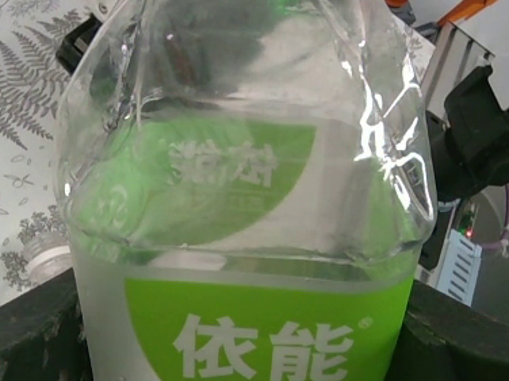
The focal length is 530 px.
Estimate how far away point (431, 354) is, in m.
0.072
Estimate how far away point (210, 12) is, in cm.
7.4
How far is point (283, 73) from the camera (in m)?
0.070
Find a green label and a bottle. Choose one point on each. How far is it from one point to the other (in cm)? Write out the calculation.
Green label: pixel (280, 368), depth: about 7.6 cm
Bottle: pixel (247, 193), depth: about 6.8 cm
Gap in the image plane: about 2.6 cm
Depth gap = 7.6 - 6.8 = 0.8 cm
Distance = sqrt(gap in the image plane^2 + depth gap^2) = sqrt(2.6^2 + 0.8^2) = 2.7 cm
